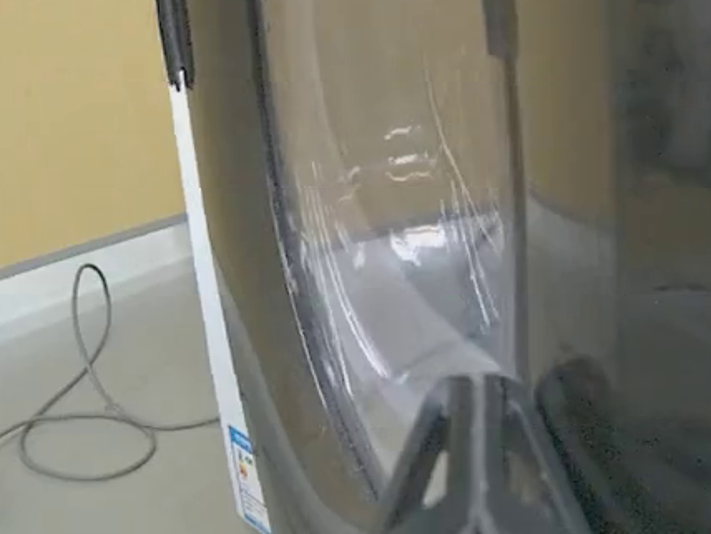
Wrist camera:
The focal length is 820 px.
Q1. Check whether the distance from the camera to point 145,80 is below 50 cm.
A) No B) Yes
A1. A) No

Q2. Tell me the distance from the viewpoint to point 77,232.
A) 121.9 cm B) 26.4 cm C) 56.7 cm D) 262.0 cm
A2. A) 121.9 cm

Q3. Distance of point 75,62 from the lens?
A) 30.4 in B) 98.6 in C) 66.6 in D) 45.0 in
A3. D) 45.0 in

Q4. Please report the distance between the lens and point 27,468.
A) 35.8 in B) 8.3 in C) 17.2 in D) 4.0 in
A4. A) 35.8 in

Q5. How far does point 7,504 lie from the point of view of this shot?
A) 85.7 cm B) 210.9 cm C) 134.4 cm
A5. A) 85.7 cm

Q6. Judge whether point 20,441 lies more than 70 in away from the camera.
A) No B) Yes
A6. A) No

